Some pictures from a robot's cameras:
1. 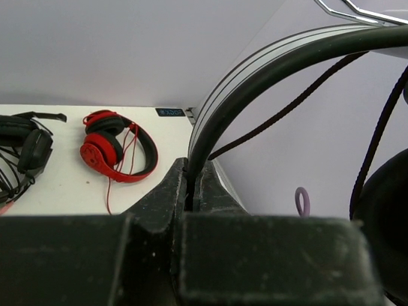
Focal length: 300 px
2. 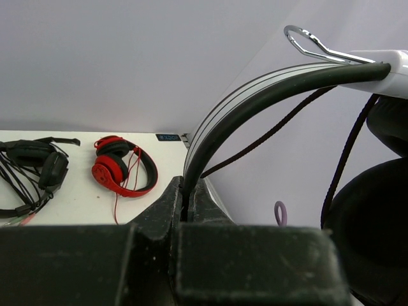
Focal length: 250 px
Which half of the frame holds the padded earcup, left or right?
right

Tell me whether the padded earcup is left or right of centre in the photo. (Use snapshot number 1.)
right

